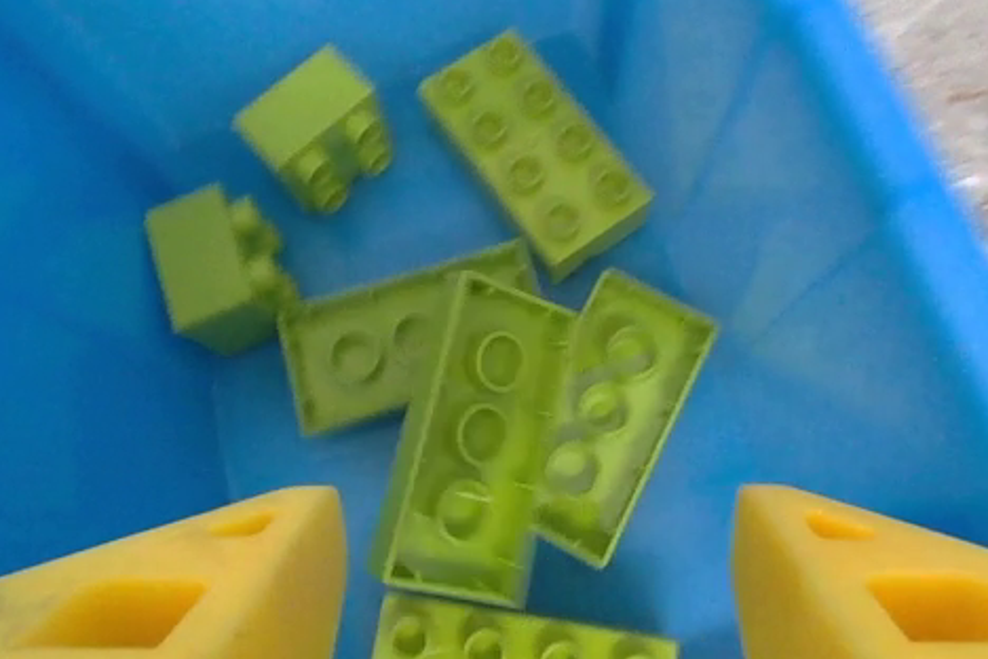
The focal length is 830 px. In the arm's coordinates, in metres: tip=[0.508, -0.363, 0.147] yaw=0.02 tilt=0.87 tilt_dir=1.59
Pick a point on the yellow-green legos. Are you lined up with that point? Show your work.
Yellow-green legos: at (473, 442)
Where the gripper would land if lowered vertically: (536, 563)
Gap right in the image ≈ -0.014 m
Gap up in the image ≈ 0.025 m
Image right, in the arm's axes = (cos(yaw), sin(yaw)) = (cos(0.02), sin(0.02)) = (1.000, 0.020)
Image up, in the arm's axes = (-sin(yaw), cos(yaw)) = (-0.020, 1.000)
Move = gap right × image right + gap up × image up = -0.014 × (1.000, 0.020) + 0.025 × (-0.020, 1.000) = (-0.015, 0.025) m
Goal = tip + move = (0.508, -0.363) + (-0.015, 0.025) = (0.493, -0.338) m
Length of the move = √((-0.015)² + 0.025²) = 0.029 m
Lined up (within 0.02 m)? 0.029 ≥ 0.02, so no
